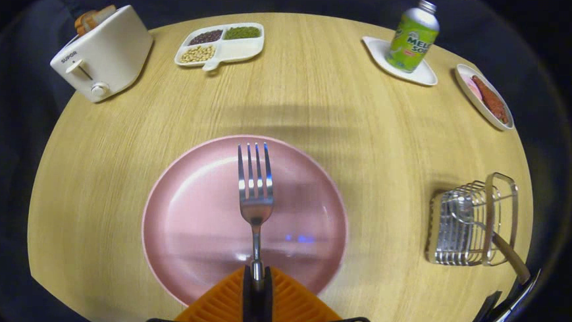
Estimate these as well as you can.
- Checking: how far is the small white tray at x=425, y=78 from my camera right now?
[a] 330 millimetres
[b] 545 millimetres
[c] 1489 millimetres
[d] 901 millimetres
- [a] 330 millimetres
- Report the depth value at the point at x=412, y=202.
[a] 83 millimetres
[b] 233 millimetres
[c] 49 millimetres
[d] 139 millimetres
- [b] 233 millimetres
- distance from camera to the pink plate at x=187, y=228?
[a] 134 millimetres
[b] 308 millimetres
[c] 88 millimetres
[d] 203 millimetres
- [d] 203 millimetres
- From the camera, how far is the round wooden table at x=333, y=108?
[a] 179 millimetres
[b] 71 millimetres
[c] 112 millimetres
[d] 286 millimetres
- [d] 286 millimetres
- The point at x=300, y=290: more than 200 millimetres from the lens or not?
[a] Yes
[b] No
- [b] No
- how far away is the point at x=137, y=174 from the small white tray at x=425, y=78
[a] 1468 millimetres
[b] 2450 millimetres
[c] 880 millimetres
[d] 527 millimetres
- [d] 527 millimetres
